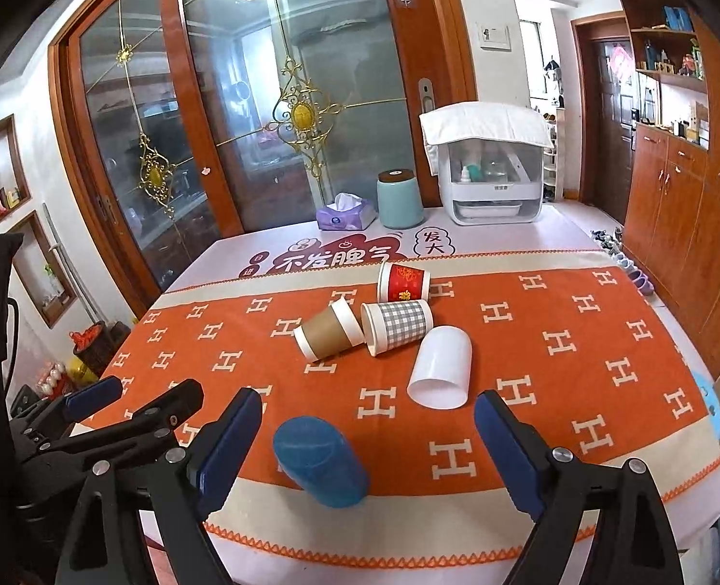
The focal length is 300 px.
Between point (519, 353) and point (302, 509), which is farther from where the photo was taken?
point (519, 353)

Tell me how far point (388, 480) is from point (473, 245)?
0.521 meters

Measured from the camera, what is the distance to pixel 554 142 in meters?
2.374

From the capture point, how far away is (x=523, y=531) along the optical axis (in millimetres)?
182

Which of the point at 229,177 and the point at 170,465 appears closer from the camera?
the point at 170,465

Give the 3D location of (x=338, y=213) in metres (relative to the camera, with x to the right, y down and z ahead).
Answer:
(-0.061, -0.218, 0.798)

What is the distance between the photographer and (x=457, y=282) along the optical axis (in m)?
0.523

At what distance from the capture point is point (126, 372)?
0.487 meters

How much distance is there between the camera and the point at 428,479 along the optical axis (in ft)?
0.847

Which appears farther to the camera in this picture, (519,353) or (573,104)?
(573,104)

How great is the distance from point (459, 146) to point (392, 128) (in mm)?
257

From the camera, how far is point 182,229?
1117 millimetres

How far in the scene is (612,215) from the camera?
2.303 metres

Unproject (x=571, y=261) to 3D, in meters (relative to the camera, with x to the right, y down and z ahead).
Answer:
(0.449, -0.076, 0.514)

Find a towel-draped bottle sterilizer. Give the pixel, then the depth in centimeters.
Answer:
[492,176], 63.0 centimeters

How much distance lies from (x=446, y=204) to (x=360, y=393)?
55.6 centimetres

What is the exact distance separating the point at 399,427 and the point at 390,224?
1.826 ft

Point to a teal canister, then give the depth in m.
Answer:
(399, 199), 0.706 m

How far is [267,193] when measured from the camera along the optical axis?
92.8 cm

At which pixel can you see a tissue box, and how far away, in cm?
[347,213], 77.7 cm
